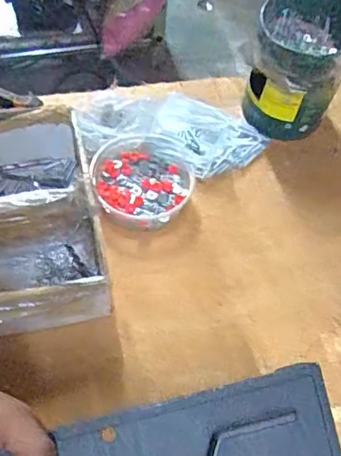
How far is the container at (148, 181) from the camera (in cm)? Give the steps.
Edges: (91, 181), (195, 181)
Real size ≈ 11.8 cm
Size in pixels = 195 − 91 = 104 px
Focal length ≈ 510 px
Distance from the camera = focal length × real size / size in pixels = 510 × 11.8 / 104 = 57.9 cm
